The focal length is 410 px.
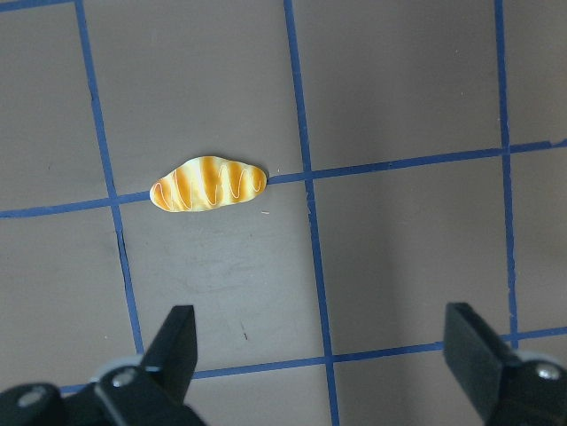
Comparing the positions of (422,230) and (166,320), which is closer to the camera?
(166,320)

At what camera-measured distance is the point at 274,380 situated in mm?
539

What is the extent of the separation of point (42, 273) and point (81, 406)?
498 mm

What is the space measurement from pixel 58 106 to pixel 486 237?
54.1 centimetres

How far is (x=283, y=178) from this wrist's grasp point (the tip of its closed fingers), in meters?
0.351

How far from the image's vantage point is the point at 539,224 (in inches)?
20.05

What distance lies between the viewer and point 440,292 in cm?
52.2

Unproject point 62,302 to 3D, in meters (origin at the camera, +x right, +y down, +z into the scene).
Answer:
(-0.289, 0.115, 0.524)

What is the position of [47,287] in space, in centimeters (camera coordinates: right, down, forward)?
(-30.7, 9.5, 52.1)

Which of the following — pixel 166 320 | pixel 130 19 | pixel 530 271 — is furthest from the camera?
pixel 530 271

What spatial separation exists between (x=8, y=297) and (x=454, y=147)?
58.4 centimetres

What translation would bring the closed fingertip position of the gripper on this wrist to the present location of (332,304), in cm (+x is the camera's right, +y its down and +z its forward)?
(4.1, 7.9, 36.5)

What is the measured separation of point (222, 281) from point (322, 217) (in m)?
0.148

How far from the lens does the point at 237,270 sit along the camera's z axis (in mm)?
518

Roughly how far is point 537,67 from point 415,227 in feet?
0.763

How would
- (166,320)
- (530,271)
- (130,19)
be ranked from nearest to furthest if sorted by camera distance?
(166,320), (130,19), (530,271)

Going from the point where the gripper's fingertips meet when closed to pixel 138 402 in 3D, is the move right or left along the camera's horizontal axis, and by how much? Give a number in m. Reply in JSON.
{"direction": "left", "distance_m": 0.044}

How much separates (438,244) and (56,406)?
0.483 m

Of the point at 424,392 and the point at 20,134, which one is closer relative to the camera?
the point at 20,134

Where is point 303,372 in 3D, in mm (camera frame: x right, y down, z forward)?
(16, 208, 538)

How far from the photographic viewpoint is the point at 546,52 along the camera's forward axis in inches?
18.86

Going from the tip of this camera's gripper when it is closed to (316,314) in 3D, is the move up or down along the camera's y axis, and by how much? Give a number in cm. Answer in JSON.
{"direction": "down", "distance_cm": 9.2}

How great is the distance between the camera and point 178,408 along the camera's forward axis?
0.081m

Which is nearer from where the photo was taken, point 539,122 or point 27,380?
point 539,122

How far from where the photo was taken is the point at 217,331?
0.530m

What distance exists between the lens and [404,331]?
20.85 inches

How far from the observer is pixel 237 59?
0.481 m
